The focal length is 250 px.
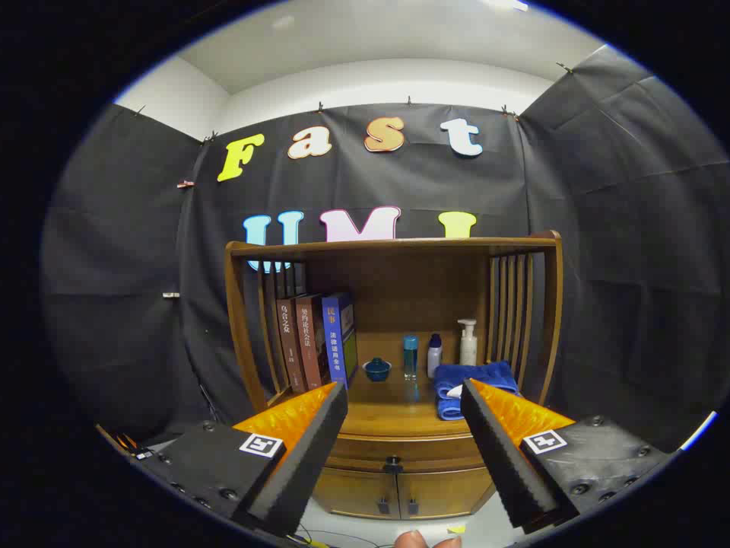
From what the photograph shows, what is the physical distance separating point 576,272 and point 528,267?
57.5cm

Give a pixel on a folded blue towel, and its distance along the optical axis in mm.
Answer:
(489, 374), 443 mm

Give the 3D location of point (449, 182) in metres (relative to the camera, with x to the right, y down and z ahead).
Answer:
(0.358, -0.470, 0.985)

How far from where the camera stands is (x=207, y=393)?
1.112 metres

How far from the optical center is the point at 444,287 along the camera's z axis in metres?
0.660

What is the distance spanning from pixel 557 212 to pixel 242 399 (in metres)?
1.909

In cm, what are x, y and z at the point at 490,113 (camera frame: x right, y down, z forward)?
(65.1, -106.7, 98.3)

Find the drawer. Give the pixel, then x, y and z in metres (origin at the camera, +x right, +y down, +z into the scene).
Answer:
(393,450), at (0.035, 0.359, 0.334)

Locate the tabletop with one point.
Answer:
[390, 417]

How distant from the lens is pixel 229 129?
1174mm

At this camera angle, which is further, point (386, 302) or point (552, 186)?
point (552, 186)

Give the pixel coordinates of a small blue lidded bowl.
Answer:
(376,369)

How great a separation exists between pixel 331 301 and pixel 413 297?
0.247 meters

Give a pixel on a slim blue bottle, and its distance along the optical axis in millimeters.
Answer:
(410,356), 574 millimeters

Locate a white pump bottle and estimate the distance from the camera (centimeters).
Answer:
(468, 342), 55.6 centimeters

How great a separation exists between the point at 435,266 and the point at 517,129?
1.103m

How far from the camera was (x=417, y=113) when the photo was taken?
1.040 metres

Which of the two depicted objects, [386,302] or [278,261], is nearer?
[278,261]

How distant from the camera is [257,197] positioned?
109.8 centimetres

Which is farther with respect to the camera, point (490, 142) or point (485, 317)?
point (490, 142)

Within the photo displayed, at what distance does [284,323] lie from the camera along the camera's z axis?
52.3 centimetres

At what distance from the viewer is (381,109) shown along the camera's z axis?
106.8 cm

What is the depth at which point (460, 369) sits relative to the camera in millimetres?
469
